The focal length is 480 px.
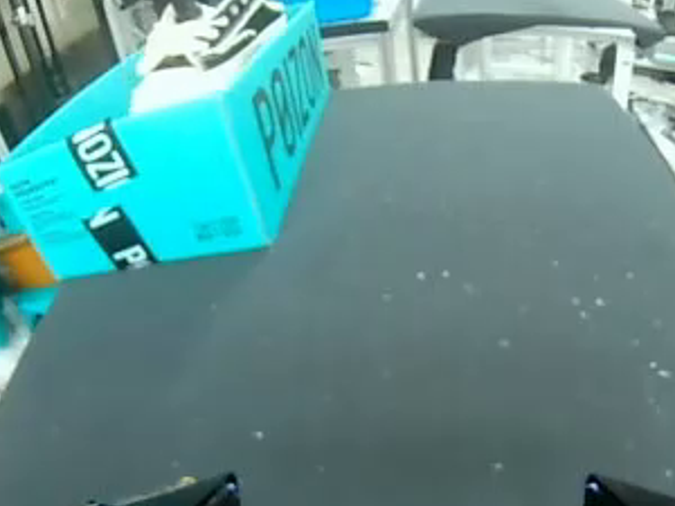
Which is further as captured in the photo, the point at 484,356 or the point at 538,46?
the point at 538,46

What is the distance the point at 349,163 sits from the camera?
1.779ft

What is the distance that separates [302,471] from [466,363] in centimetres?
12.9

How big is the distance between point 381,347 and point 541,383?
0.113 metres

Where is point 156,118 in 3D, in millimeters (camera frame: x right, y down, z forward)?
(-150, -113, 361)

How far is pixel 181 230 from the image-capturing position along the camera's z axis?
0.436m

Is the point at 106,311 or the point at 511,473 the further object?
the point at 106,311

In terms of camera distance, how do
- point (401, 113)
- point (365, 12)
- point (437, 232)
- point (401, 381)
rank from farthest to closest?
point (365, 12) → point (401, 113) → point (437, 232) → point (401, 381)

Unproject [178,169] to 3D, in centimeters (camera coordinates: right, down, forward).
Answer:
(-13.8, -7.4, 39.3)

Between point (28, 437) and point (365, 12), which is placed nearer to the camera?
point (28, 437)

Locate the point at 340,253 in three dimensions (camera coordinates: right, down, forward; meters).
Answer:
(0.003, 0.000, 0.419)

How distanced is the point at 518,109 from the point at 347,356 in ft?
1.464

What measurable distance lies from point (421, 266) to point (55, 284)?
1.567m

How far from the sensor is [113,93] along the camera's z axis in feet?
1.995

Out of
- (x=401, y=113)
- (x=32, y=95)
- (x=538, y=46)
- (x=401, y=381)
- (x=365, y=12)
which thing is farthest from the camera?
(x=538, y=46)

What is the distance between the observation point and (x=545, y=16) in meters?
1.091

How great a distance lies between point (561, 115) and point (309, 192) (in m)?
0.347

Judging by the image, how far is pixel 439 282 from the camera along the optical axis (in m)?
0.366

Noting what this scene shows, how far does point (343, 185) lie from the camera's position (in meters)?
0.506

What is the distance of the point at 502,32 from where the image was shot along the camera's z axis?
114.1 cm

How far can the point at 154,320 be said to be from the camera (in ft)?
1.327

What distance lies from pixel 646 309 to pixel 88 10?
12.735 ft

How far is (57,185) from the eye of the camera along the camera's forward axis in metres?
0.408
